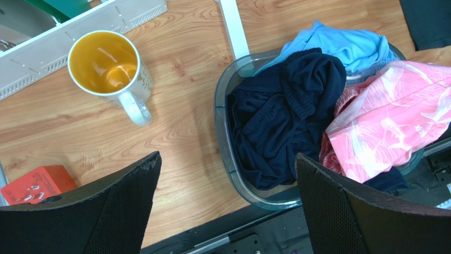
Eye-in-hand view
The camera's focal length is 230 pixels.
> How far from the tips of my gripper is the yellow-lined mug?
A: 0.641 m
B: 0.328 m
B
> For the next grasp on the red block, shift left or shift right?
A: right
B: left
B
> How far is the fingertip position from the dark navy garment at (280,102)?
A: 0.071 m
B: 0.038 m
C: 0.133 m
D: 0.250 m
D
> How far in the gripper's pointing direction does the red block lie beyond the fingertips?
A: 0.013 m
B: 0.068 m
C: 0.039 m
D: 0.022 m
B
